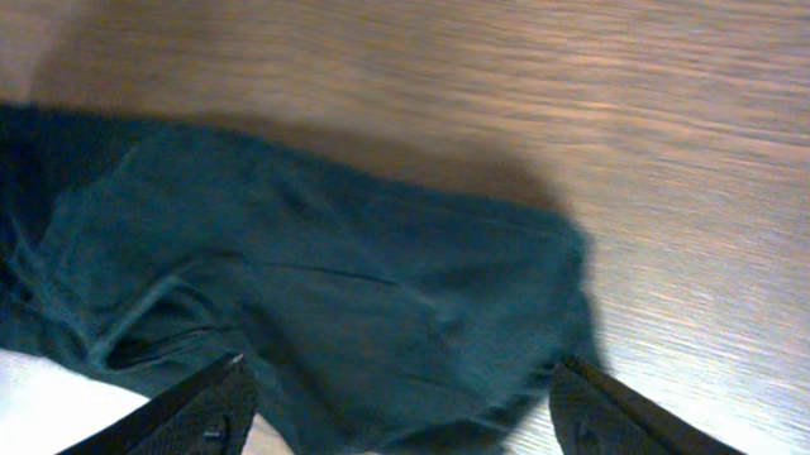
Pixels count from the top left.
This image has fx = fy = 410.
### How far are you from the garment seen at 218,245? Measure from the fingertips.
14.3 cm.

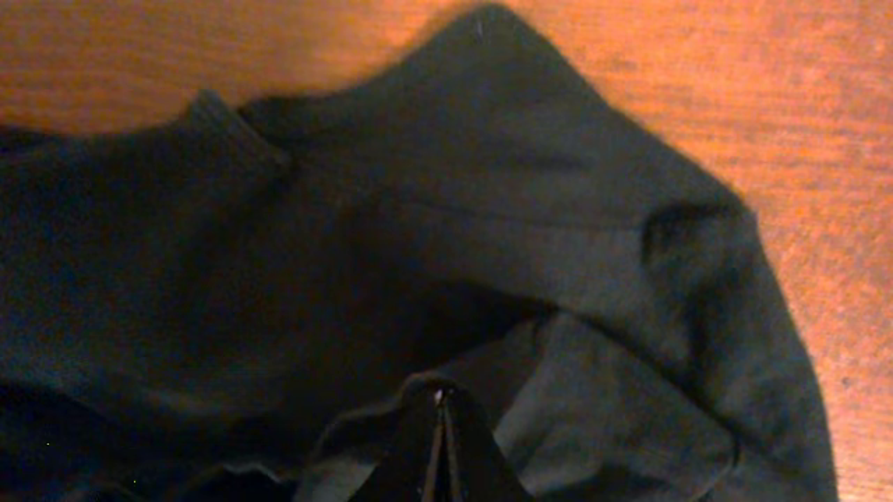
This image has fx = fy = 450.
### How far are you from the black garment seen at 293,255? Measure from the fingertips.
8.8 cm.

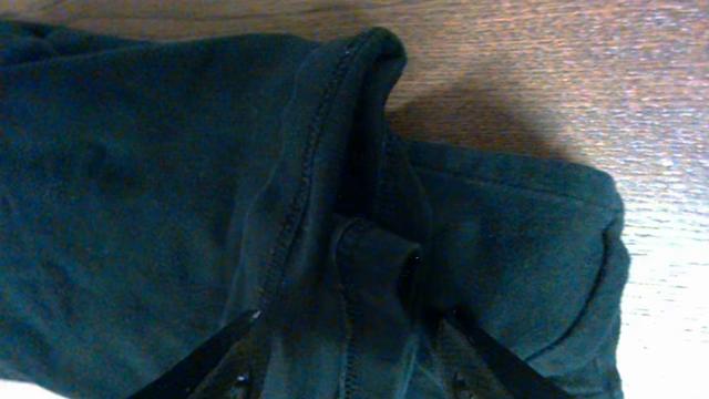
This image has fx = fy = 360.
### How far are you from the garment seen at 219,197? Measure from the fingertips.
5.2 cm.

